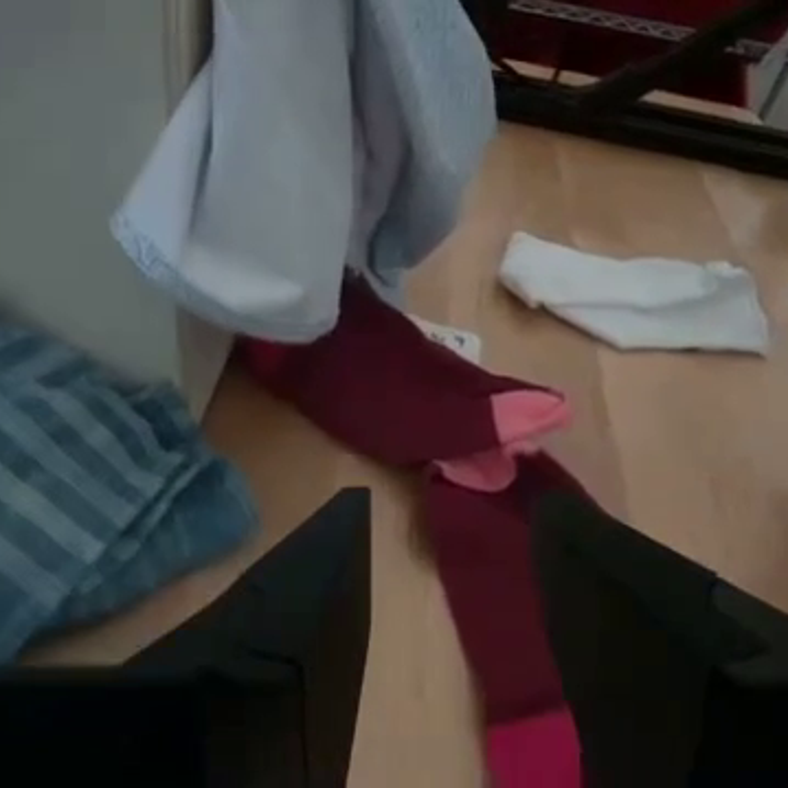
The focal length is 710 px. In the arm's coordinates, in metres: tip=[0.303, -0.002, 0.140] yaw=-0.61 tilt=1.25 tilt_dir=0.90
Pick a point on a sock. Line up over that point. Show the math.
Sock: at (451, 437)
Going straight down, the gripper lands: below the picture
Gap right in the picture ≈ 0.034 m
Gap up in the picture ≈ 0.148 m
Picture right, in the arm's axes = (cos(yaw), sin(yaw)) = (cos(-0.61), sin(-0.61)) = (0.820, -0.573)
Picture up, in the arm's axes = (-sin(yaw), cos(yaw)) = (0.573, 0.820)
Move = gap right × picture right + gap up × picture up = 0.034 × (0.820, -0.573) + 0.148 × (0.573, 0.820) = (0.113, 0.102) m
Target = tip + move = (0.303, -0.002) + (0.113, 0.102) = (0.416, 0.100) m
Length of the move = √(0.113² + 0.102²) = 0.152 m
Lined up before moving (within 0.02 m)? 0.152 ≥ 0.02, so no
